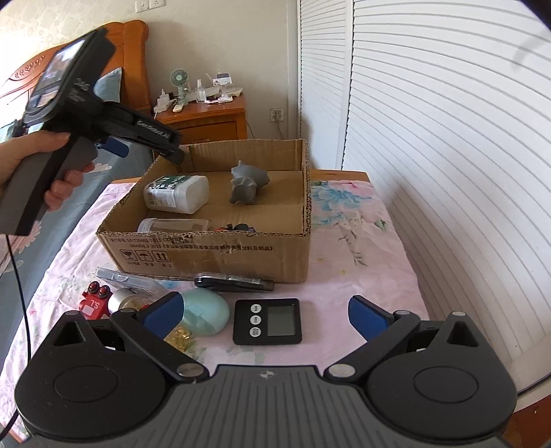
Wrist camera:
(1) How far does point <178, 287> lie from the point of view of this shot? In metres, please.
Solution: about 0.294 m
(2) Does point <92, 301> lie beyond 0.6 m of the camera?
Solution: nope
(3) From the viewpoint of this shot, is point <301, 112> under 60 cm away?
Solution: nope
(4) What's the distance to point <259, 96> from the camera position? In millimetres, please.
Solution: about 1366 mm
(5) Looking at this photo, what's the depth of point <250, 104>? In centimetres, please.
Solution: about 139.4 cm
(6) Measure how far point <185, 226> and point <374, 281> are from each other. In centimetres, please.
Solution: about 23.0 cm
